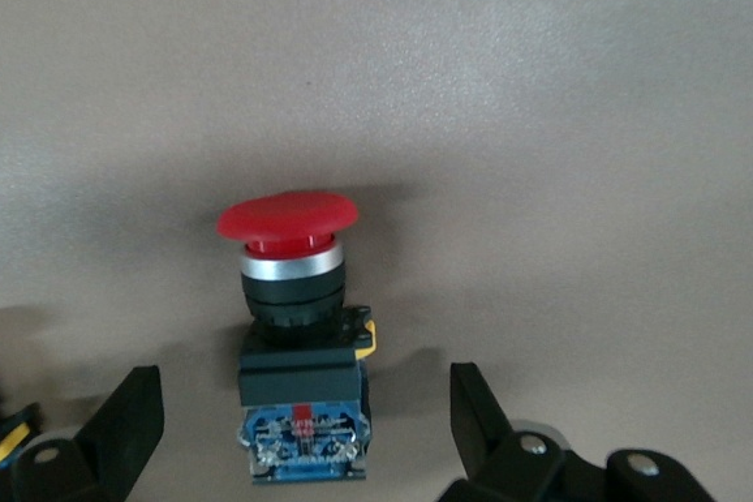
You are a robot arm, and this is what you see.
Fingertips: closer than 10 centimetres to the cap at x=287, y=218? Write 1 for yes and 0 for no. 1
